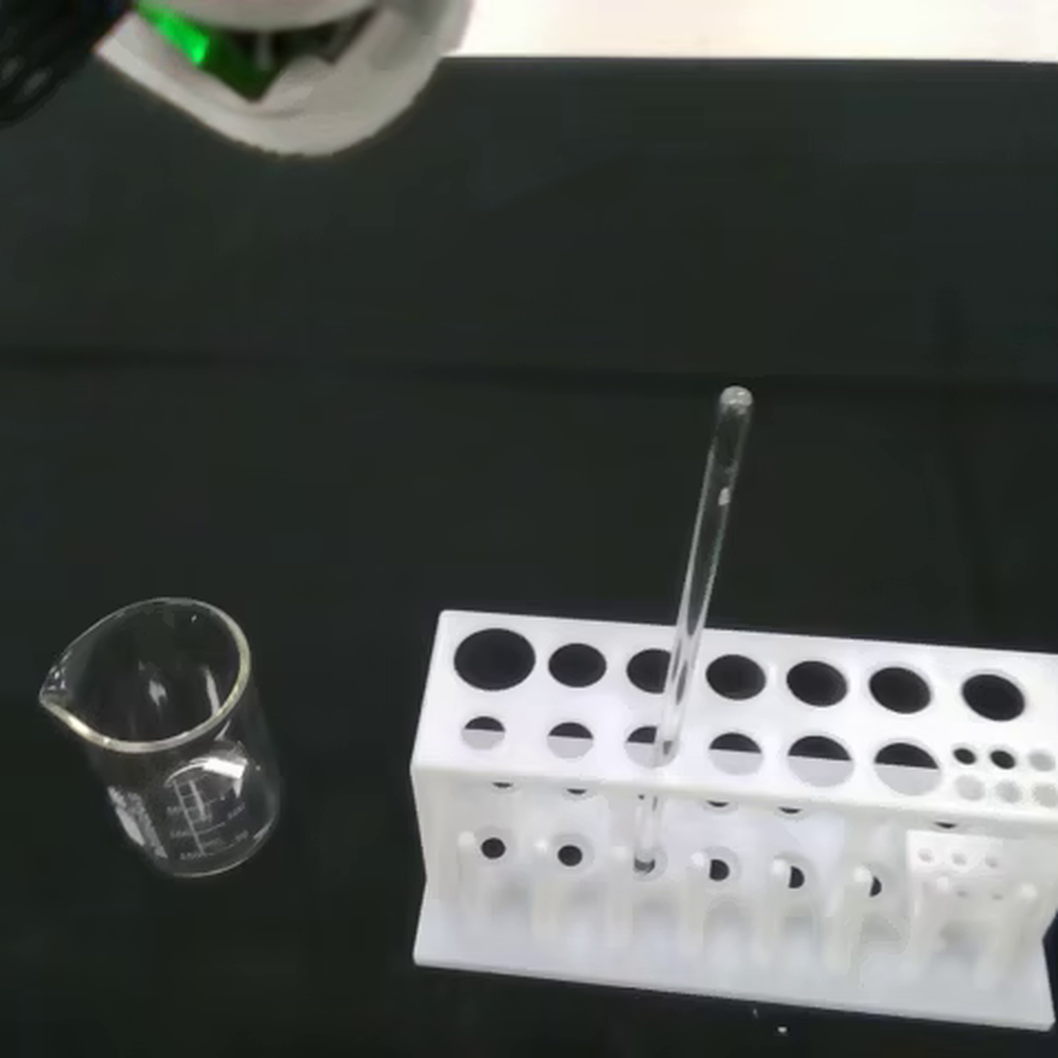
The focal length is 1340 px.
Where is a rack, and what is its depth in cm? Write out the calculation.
Pixel: (759, 838)
Edges: (735, 997), (774, 633)
Size in pixels = √((774 − 735)² + (997 − 633)²) = 366 px
Actual size ≈ 13.3 cm
Distance = focal length × actual size / size in pixels = 1340 × 13.3 / 366 = 48.7 cm
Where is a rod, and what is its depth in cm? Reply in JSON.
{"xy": [697, 598], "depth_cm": 40.2}
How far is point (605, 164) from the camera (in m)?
0.876
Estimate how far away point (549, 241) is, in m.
0.821
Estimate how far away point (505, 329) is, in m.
0.765
